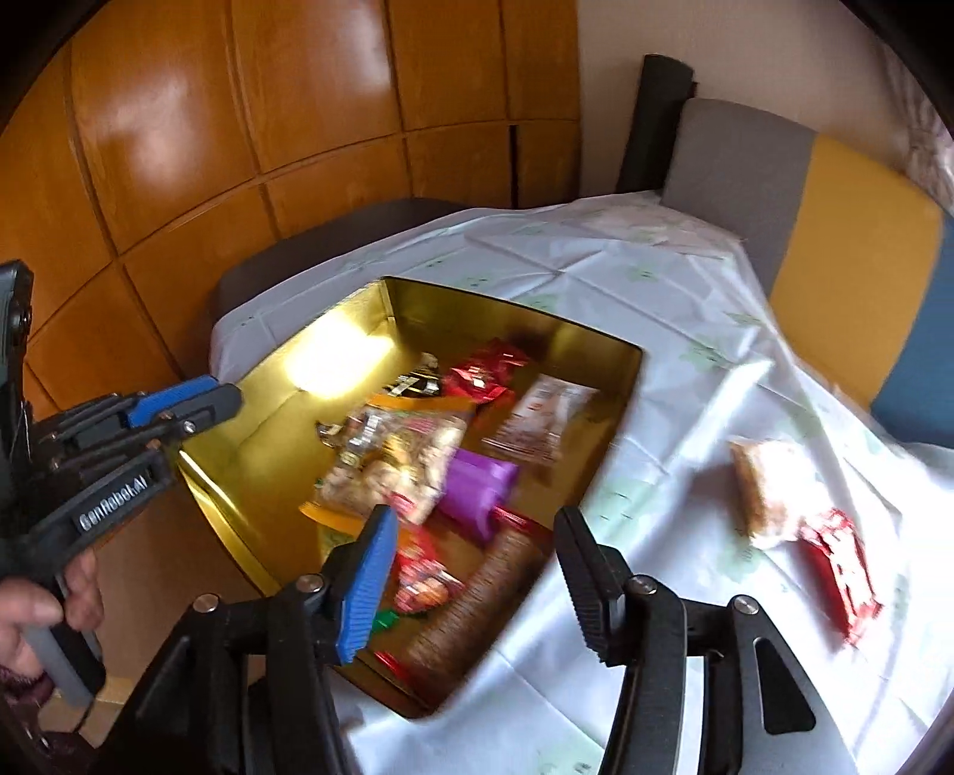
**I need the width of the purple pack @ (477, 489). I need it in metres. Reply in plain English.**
The real-world width of the purple pack @ (477, 489) is close to 0.033 m.

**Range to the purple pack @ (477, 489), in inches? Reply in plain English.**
In camera coordinates, the purple pack @ (477, 489) has a depth of 7.9 in.

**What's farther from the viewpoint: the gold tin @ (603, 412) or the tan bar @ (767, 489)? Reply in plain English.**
Looking at the gold tin @ (603, 412) and the tan bar @ (767, 489), the one further back is the gold tin.

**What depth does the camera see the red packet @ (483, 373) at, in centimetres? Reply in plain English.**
The red packet @ (483, 373) lies at roughly 28.7 cm from the camera.

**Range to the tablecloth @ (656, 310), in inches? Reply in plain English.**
From the lens, the tablecloth @ (656, 310) is about 14.2 in away.

